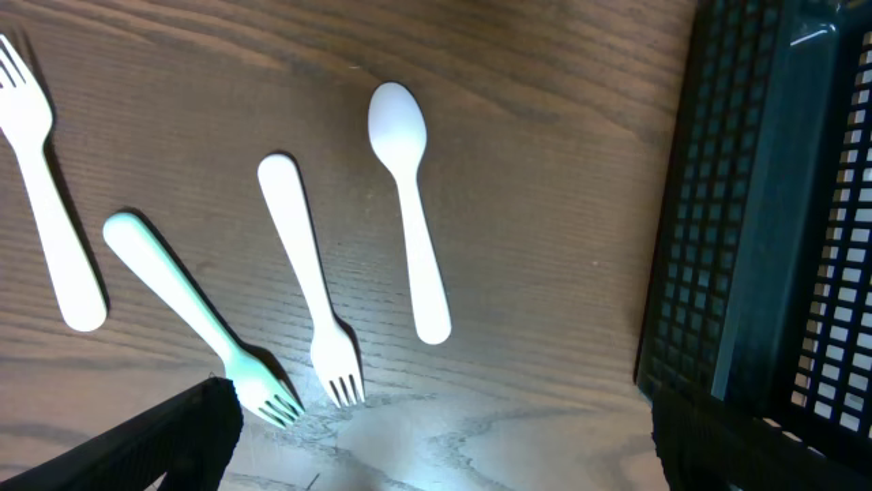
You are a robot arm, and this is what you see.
### Could you work out how far sideways the hand must move to line up with the white spoon at (x=408, y=205)? (Unit: cm) Number only. Count right as positive.
-2

### The white fork at (x=307, y=273): nearer than 10 cm to the end effector's fingertips?
No.

### What's the fingertip-to-target distance if the target is the mint-green fork at (x=191, y=314)? (Unit: cm) Number only.
22

### Looking down the gripper's axis, how far ahead of the tips is the white spoon at (x=408, y=205)? (Unit: cm) Number only.
18

